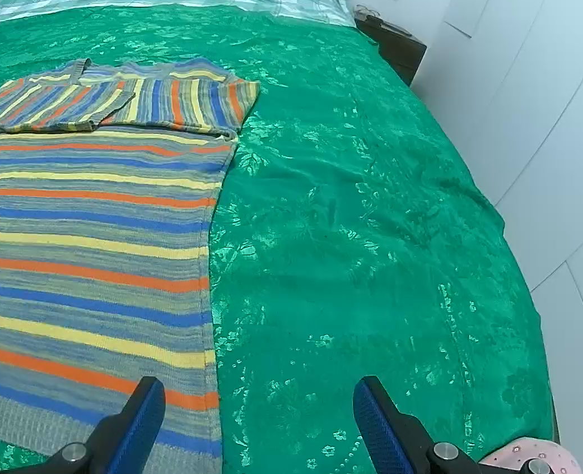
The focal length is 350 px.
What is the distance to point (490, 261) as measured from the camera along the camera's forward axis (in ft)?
1.094

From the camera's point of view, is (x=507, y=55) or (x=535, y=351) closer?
(x=535, y=351)

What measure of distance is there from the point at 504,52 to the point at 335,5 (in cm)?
78.4

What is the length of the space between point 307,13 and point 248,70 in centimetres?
80.4

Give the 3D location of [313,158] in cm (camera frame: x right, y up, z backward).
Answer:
(2.6, 8.8, -37.8)

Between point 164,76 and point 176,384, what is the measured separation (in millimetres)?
440

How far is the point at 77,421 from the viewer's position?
153 millimetres

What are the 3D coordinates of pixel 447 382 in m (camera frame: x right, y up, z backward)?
(0.120, -0.104, -0.223)

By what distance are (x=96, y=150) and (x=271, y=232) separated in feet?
0.693

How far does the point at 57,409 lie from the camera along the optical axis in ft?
0.500

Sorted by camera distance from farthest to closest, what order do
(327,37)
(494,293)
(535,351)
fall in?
(327,37)
(494,293)
(535,351)

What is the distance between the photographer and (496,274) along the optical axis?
31.9 cm

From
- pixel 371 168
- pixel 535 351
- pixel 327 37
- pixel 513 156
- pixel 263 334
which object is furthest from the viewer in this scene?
pixel 513 156

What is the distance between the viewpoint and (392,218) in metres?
0.340

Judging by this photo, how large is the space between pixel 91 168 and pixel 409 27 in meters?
2.096

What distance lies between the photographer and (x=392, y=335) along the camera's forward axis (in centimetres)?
24.8

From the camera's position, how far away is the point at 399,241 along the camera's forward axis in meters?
0.320

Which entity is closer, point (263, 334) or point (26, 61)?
point (263, 334)

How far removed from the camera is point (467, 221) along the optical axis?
373mm

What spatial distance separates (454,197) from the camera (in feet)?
1.306

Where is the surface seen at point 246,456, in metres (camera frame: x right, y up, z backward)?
(-0.024, -0.128, -0.171)

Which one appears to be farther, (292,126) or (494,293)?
(292,126)

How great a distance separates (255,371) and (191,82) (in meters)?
0.404
